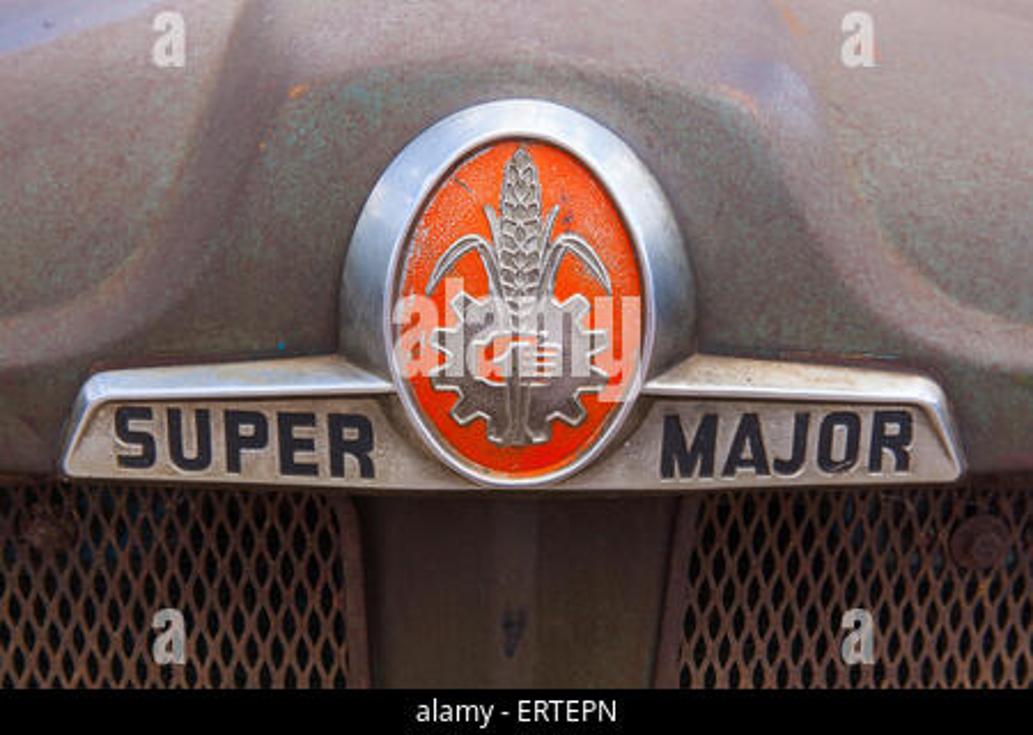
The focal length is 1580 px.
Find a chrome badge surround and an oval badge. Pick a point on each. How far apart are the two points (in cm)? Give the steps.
Chrome badge surround: pixel (386, 389), depth ≈ 56.3 cm
Oval badge: pixel (517, 311), depth ≈ 55.5 cm
Gap in the image plane ≈ 5.4 cm
Depth gap = 56.3 − 55.5 = 0.8 cm
Distance = √(gap in the image plane² + depth gap²) = √(5.4² + 0.8²) = 5.5 cm
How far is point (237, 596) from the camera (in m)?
0.668
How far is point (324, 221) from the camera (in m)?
0.575
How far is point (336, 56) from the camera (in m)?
0.585
